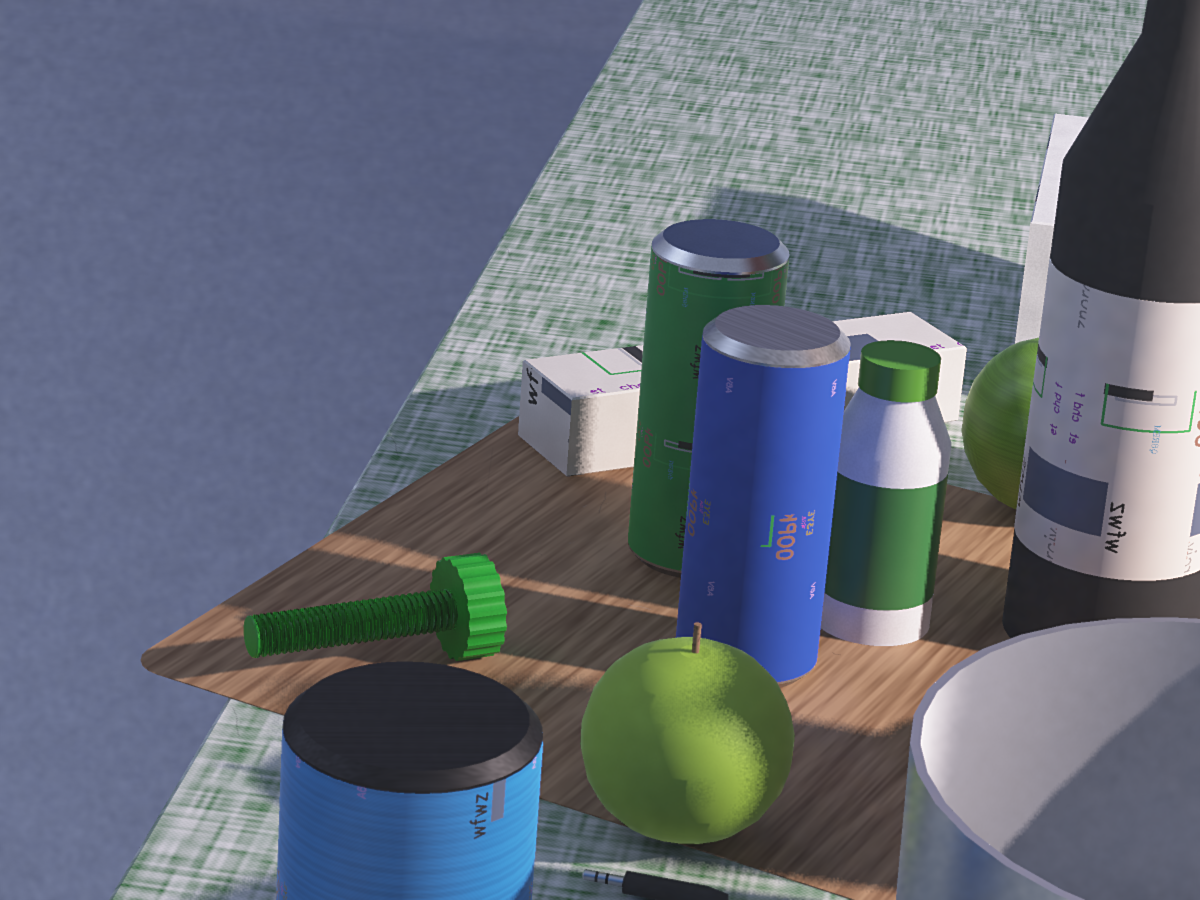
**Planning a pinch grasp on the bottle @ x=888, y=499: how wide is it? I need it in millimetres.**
41 mm

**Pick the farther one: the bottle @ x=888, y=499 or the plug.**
the bottle

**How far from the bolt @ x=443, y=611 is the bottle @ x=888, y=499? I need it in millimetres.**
171 mm

